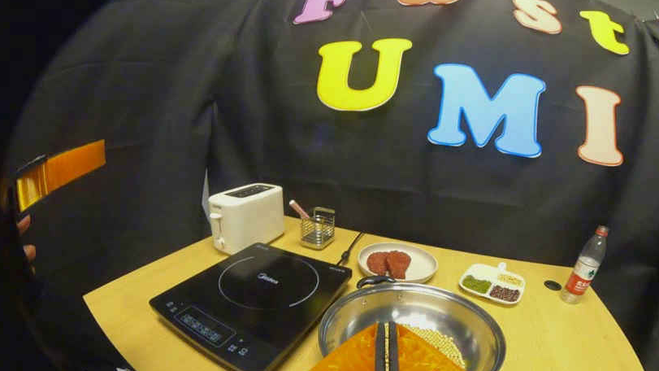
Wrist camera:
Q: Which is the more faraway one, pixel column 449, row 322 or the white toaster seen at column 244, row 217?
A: The white toaster seen at column 244, row 217 sits farther back.
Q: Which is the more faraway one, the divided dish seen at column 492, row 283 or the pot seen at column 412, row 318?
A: The divided dish sits farther back.
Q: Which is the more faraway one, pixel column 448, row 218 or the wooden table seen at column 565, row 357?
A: Pixel column 448, row 218 sits farther back.
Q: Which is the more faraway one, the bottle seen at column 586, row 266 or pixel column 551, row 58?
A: Pixel column 551, row 58 sits farther back.
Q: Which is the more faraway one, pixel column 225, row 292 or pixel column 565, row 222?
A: Pixel column 565, row 222 sits farther back.
